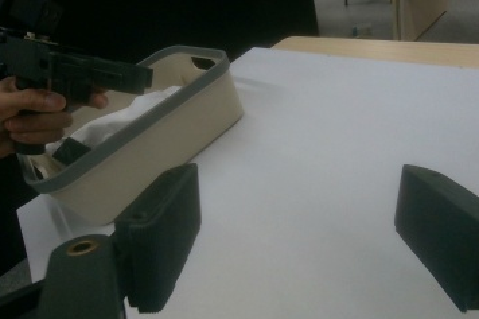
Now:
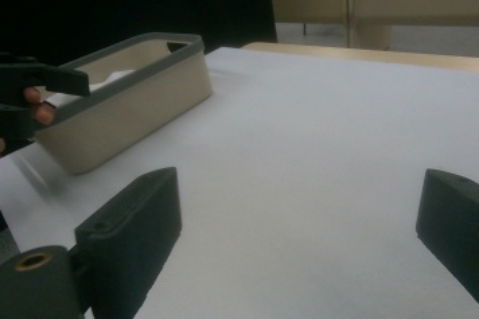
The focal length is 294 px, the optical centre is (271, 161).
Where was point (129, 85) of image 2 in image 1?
[147, 125]
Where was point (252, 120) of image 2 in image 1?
[288, 156]
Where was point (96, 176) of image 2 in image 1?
hidden
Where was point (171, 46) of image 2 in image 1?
[196, 61]
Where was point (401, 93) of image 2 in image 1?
out of view
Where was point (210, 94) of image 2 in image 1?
[240, 117]
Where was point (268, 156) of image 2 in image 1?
[308, 215]
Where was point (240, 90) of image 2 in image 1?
[273, 110]
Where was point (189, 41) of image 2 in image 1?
[214, 57]
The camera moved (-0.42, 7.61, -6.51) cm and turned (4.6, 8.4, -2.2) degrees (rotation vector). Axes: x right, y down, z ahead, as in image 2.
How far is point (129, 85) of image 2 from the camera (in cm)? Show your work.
Same point in image 1: (147, 125)
Lens distortion: small
Corrected for the turn = (147, 125) rotated by (-4.6, -8.4, 2.2) degrees = (95, 141)
Shift in y = 141 - 85 = 56 px
Pixels from centre = 141 - 161 = -20 px
Depth = (focal length * move down - pixels from centre * move ahead) / shift = (294 * 7.61 - (-20) * (-6.51)) / 56 = (2237.34 - 130.2) / 56 = 2107.14 / 56 = 37.6 cm
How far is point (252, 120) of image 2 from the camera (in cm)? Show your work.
Same point in image 1: (288, 156)
Lens distortion: small
Corrected for the turn = (288, 156) rotated by (-4.6, -8.4, 2.2) degrees = (245, 180)
Shift in y = 180 - 120 = 60 px
Pixels from centre = 180 - 161 = 19 px
Depth = (focal length * move down - pixels from centre * move ahead) / shift = (294 * 7.61 - 19 * (-6.51)) / 60 = (2237.34 - (-123.69)) / 60 = 2361.03 / 60 = 39.4 cm
